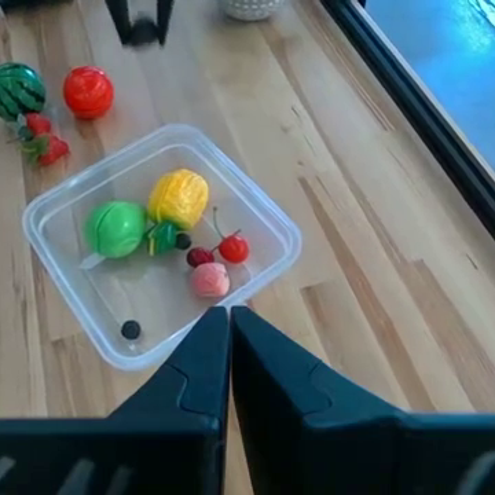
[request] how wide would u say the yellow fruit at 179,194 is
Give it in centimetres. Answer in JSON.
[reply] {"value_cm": 4.7}
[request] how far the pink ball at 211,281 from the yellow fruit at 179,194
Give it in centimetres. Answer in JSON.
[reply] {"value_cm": 8.0}
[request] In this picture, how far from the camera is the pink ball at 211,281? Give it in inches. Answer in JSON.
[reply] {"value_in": 14.7}
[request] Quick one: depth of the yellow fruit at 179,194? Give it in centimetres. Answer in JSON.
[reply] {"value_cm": 39.2}
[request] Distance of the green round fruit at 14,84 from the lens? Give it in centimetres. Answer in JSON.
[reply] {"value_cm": 45.1}
